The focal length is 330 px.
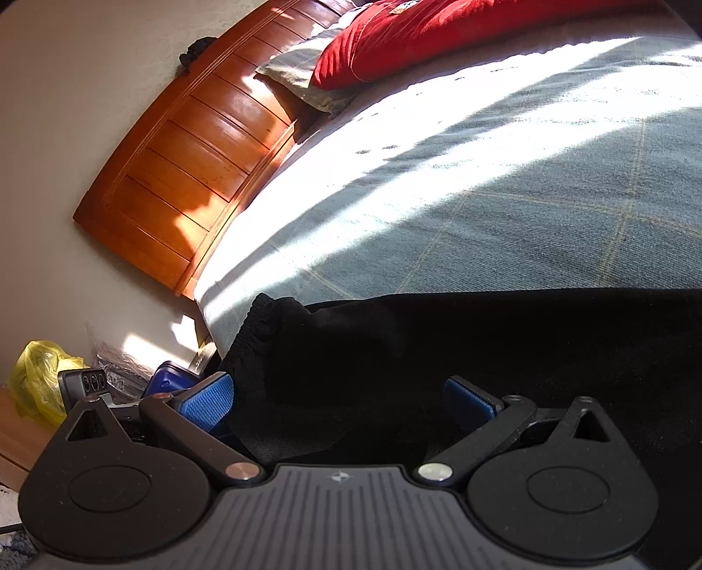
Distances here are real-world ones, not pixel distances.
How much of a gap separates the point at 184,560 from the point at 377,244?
344 mm

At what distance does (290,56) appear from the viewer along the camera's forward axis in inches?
37.65

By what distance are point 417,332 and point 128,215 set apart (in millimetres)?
1110

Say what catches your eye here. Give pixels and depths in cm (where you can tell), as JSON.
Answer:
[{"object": "yellow bag", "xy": [37, 376]}, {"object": "wooden headboard", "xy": [189, 145], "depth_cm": 97.3}, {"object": "pillow", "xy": [298, 70], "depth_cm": 95.7}]

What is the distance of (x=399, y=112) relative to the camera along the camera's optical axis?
541 millimetres

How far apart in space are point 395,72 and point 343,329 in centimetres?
76.5

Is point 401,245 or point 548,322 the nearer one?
point 548,322

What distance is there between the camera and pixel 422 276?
27.8cm

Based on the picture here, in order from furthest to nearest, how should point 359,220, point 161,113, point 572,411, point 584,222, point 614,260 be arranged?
1. point 161,113
2. point 359,220
3. point 584,222
4. point 614,260
5. point 572,411

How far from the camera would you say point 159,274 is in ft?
3.34

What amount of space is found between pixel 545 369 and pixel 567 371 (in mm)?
14

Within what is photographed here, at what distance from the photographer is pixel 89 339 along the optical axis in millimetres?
1039

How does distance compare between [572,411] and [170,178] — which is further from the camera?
[170,178]

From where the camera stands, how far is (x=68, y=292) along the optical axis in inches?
38.10

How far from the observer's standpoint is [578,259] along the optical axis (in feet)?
0.56

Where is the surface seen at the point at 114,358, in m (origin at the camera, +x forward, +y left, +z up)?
(0.998, 0.846, -0.212)

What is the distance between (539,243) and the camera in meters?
0.20

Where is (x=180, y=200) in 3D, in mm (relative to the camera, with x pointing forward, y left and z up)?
(1002, 558, 352)
